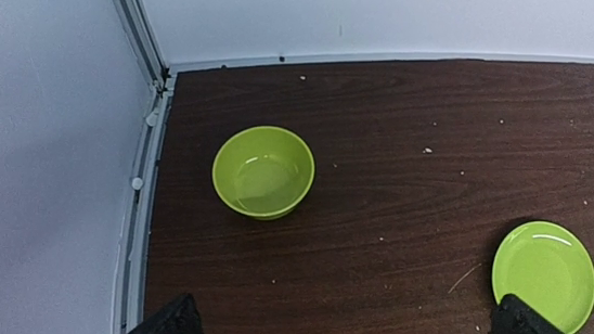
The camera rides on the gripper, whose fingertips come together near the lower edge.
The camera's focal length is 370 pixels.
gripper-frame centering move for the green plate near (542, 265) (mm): right: 242; down: 222
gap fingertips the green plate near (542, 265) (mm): 396
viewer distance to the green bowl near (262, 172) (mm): 432
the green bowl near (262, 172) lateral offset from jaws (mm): left: 101
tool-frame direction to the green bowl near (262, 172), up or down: down
